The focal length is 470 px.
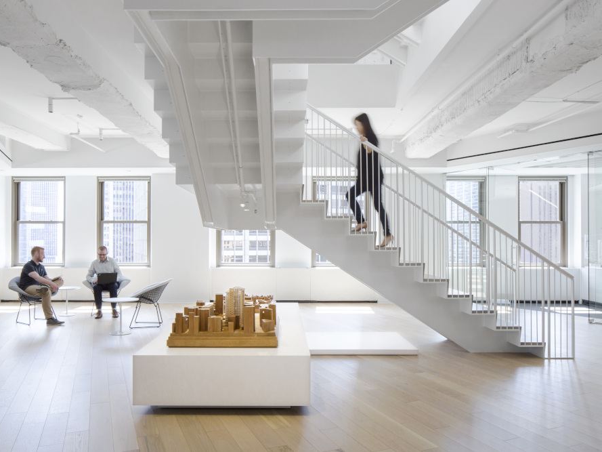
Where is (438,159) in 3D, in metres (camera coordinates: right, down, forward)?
(2.62, -1.27, 9.09)

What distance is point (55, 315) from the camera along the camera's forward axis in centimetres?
791

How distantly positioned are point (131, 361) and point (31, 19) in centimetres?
341

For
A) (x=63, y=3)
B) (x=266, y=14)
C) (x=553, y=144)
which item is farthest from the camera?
(x=553, y=144)

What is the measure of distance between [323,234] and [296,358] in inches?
91.3

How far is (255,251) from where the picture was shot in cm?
1048

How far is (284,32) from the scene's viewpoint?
300cm

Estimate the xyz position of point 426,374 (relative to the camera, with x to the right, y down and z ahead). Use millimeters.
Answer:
(1224, 1443, 4634)

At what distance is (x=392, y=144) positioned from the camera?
8.86 m

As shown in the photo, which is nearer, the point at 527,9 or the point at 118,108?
the point at 527,9

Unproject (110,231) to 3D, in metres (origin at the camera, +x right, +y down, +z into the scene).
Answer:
(-4.19, 0.12, 10.29)

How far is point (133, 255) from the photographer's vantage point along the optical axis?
10.4 meters

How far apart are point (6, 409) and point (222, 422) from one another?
1.70 m

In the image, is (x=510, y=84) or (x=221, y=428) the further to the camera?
(x=510, y=84)

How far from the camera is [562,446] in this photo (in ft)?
9.93

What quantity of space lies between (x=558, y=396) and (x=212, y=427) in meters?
2.89

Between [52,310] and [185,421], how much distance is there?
4929mm

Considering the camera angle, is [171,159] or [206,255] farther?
[206,255]

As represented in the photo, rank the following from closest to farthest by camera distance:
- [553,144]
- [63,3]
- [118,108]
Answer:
[63,3]
[118,108]
[553,144]

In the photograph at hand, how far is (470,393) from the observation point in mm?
4065

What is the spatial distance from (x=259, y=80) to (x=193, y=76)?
0.70 meters

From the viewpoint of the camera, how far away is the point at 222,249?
10471 millimetres

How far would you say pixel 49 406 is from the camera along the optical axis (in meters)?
3.63
